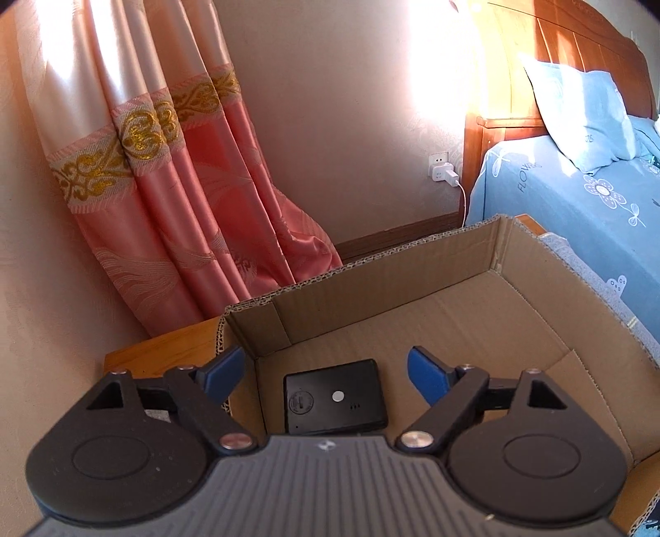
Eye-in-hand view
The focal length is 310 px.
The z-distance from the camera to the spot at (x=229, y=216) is 0.528 m.
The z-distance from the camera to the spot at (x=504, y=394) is 0.081 m.
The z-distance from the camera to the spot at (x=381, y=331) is 0.245 m.
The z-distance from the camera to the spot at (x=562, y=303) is 0.191 m.
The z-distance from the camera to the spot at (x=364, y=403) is 0.193 m.
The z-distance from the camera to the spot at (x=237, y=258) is 0.613 m.
